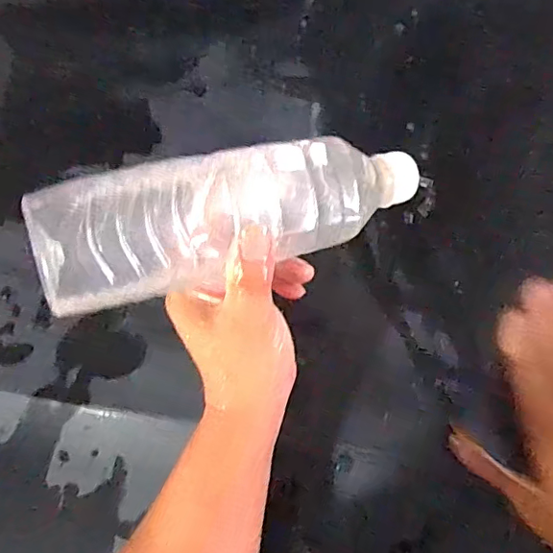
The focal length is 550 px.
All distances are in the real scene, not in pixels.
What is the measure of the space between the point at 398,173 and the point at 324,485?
20.4cm

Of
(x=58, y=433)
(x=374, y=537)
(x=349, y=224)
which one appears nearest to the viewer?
(x=349, y=224)

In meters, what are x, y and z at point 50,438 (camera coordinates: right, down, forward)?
(-0.165, 0.118, 0.402)

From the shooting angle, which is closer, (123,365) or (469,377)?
(469,377)

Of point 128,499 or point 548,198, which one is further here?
point 548,198

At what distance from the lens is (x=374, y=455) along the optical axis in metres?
0.36

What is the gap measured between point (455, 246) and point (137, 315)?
25.2 centimetres

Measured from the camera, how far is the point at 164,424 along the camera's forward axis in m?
0.39

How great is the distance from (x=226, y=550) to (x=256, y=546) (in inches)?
1.33

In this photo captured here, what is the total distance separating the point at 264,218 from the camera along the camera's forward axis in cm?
28.5

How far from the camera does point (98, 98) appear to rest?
544 mm

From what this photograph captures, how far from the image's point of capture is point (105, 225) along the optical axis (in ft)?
0.92

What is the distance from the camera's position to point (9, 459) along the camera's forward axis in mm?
405

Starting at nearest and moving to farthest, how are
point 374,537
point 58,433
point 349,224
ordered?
point 349,224 < point 374,537 < point 58,433

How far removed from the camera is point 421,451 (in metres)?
0.37

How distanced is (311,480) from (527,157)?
0.992 feet

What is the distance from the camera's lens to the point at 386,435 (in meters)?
0.36

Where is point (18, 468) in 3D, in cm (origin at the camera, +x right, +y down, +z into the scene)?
(-18.8, 14.1, 40.2)

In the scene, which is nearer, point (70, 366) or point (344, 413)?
point (344, 413)

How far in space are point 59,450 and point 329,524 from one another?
0.653ft

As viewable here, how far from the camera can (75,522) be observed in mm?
380

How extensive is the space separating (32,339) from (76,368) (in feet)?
0.15

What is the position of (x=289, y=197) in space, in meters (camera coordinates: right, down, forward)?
(0.007, -0.042, 0.291)
